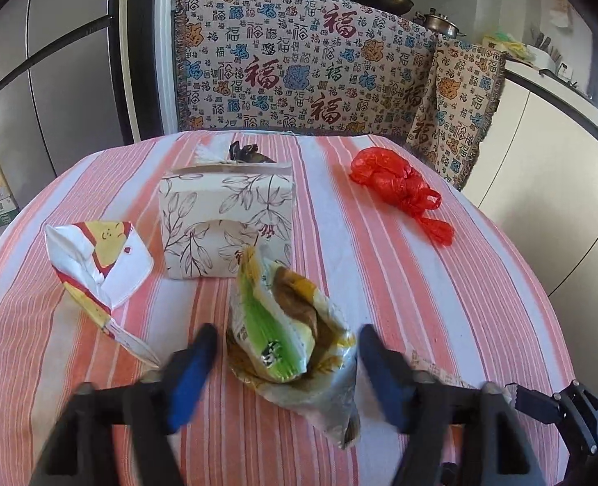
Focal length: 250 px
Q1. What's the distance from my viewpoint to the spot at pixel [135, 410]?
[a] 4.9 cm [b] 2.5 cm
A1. a

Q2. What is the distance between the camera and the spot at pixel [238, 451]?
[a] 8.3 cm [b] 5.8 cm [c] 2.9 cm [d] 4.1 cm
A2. a

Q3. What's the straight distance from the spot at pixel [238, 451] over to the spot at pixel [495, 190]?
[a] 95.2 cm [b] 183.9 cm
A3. a

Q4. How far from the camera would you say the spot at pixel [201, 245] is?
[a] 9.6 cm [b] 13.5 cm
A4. b

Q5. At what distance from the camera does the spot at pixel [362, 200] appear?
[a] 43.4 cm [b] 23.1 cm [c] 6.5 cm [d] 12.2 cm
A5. b

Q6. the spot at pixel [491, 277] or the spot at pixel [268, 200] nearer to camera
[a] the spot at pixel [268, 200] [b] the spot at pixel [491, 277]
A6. a

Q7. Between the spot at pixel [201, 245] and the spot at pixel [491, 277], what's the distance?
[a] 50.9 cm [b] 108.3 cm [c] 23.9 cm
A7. c

